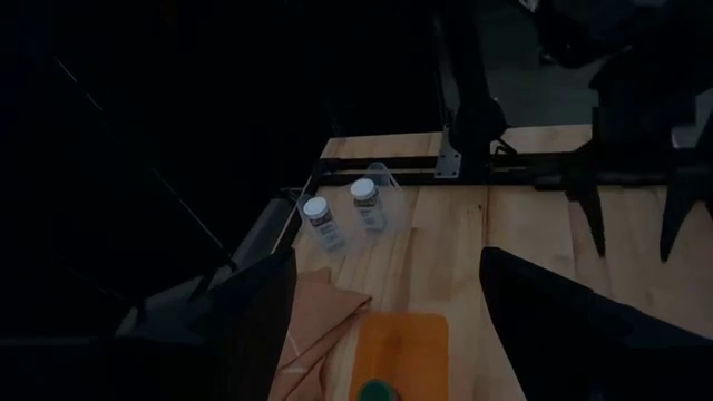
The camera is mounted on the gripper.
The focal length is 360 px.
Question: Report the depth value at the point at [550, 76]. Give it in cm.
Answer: 230.0 centimeters.

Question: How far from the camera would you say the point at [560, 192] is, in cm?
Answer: 68.0 centimeters.

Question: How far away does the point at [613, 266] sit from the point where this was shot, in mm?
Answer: 559 millimeters.

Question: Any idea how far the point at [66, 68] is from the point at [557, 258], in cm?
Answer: 161.7 centimeters.

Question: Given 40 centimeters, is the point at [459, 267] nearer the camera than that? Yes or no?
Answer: No.

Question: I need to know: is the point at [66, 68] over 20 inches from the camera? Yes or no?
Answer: Yes.

